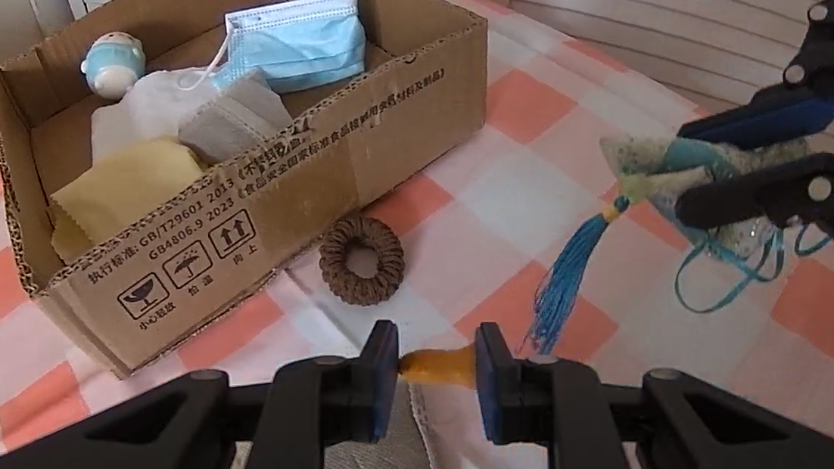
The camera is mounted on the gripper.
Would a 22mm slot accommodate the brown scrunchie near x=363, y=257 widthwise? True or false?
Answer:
false
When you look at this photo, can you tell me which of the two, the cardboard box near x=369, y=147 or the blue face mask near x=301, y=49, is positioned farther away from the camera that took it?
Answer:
The blue face mask, it's more distant.
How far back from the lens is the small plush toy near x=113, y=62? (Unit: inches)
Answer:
Depth: 13.0in.
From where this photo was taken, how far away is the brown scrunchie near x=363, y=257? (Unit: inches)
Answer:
I'd say 11.0in.
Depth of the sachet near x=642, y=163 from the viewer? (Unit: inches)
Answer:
6.9in from the camera.
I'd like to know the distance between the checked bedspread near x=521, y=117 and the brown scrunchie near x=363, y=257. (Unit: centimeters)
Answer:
Best guess: 13.9cm.
